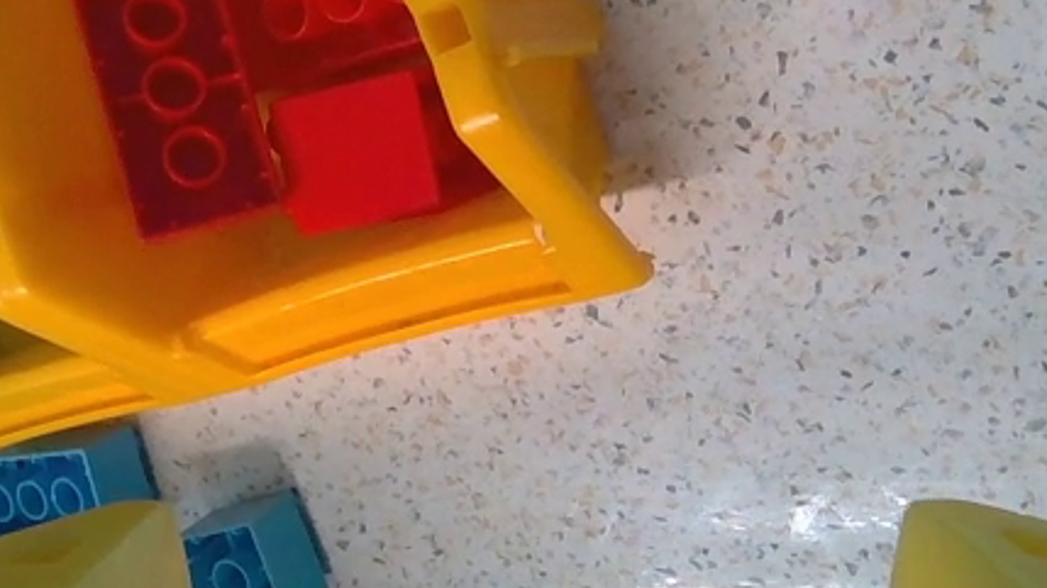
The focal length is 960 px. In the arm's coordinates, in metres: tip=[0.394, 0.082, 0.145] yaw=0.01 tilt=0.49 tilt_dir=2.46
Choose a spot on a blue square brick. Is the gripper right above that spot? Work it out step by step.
Blue square brick: pixel (84, 469)
Going straight down, the gripper lands at: (762, 260)
Error right in the image ≈ -0.196 m
Error up in the image ≈ -0.074 m
Image right, in the arm's axes = (cos(yaw), sin(yaw)) = (cos(0.01), sin(0.01)) = (1.000, 0.010)
Image up, in the arm's axes = (-sin(yaw), cos(yaw)) = (-0.010, 1.000)
Move = error right · image right + error up · image up = -0.196 · (1.000, 0.010) + (-0.074) · (-0.010, 1.000) = (-0.195, -0.076) m
Target = tip + move = (0.394, 0.082) + (-0.195, -0.076) = (0.199, 0.006) m
Length of the move = √((-0.195)² + (-0.076)²) = 0.209 m
Lined up (within 0.02 m)? 0.209 ≥ 0.02, so no
